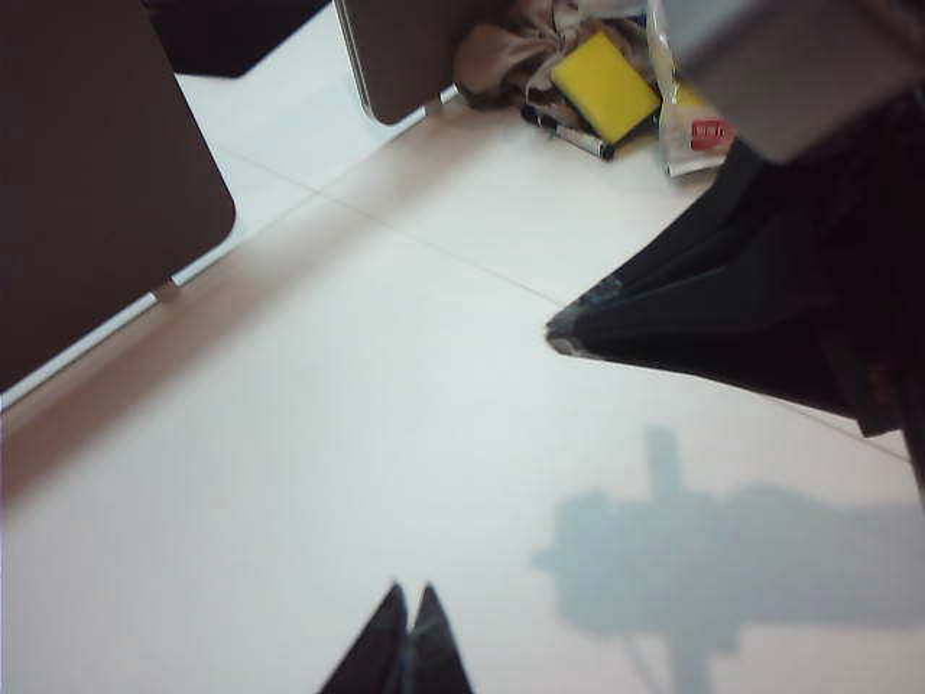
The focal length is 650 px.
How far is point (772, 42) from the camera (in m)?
0.101
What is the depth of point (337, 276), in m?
0.653
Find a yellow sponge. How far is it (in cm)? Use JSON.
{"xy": [596, 78], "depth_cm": 71.5}
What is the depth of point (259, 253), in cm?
69.6
